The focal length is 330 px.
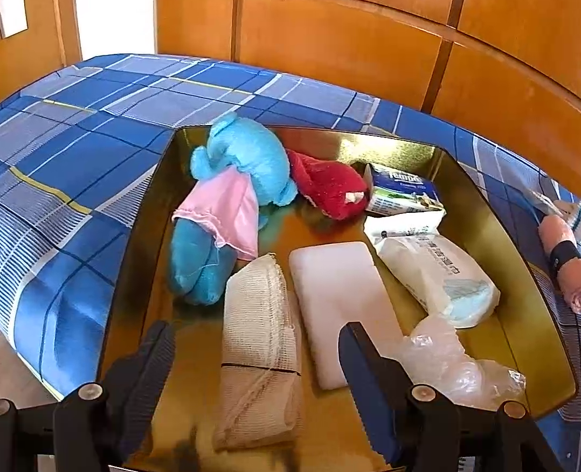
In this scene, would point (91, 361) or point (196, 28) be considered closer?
point (91, 361)

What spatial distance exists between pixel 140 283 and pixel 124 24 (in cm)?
152.1

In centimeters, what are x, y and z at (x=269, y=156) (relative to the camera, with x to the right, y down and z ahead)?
(-1.5, -6.1, 24.8)

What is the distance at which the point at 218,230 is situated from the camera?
20.4 cm

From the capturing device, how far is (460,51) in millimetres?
430

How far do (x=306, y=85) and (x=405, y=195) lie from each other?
12.69 inches

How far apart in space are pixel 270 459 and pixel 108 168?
0.996 ft

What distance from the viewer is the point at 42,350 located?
18.0cm

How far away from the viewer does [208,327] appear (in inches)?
7.90

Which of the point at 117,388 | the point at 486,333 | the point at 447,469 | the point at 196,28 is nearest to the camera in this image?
the point at 447,469

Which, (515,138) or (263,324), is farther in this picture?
(515,138)

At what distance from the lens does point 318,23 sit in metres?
0.496

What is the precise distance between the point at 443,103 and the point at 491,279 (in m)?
0.382

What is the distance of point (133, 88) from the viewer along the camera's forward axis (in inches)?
18.06

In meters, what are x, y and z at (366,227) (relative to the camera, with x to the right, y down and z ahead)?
(0.059, -0.006, 0.252)

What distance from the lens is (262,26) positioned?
53.5 centimetres

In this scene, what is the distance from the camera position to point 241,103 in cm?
44.2

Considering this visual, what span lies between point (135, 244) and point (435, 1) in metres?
0.545

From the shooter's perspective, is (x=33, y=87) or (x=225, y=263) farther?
(x=33, y=87)

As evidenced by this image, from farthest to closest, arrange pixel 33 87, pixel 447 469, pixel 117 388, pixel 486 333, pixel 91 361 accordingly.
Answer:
pixel 33 87
pixel 486 333
pixel 91 361
pixel 117 388
pixel 447 469

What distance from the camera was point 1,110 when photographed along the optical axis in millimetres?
393

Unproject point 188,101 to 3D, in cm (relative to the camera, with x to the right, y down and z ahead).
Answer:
(-14.3, -19.5, 43.3)

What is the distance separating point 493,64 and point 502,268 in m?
0.393
